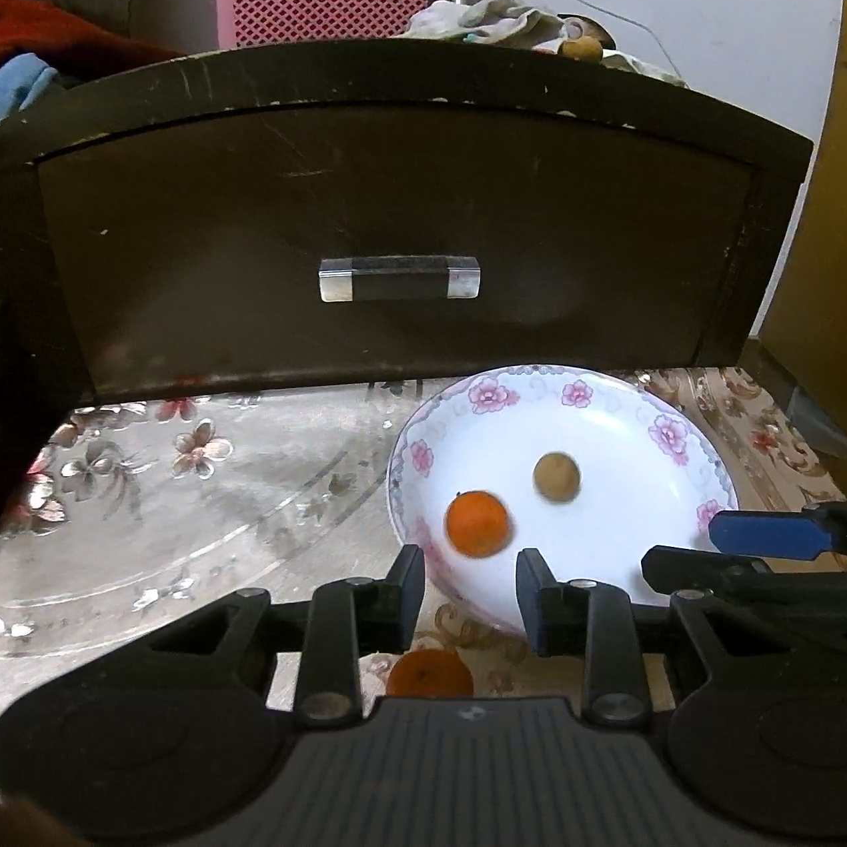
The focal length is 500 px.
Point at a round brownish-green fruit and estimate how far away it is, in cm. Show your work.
Position in the image: (555, 477)
Opposite edges: (556, 451), (556, 503)
Size in pixels = 503 − 451 = 52 px
Actual size ≈ 2.8 cm
Depth = focal length × actual size ÷ size in pixels = 500 × 2.8 ÷ 52 = 26.9 cm
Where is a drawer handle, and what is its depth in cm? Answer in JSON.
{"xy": [401, 279], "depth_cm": 26.2}
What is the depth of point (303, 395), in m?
0.31
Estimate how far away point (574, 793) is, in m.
0.04
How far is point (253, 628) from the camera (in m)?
0.08
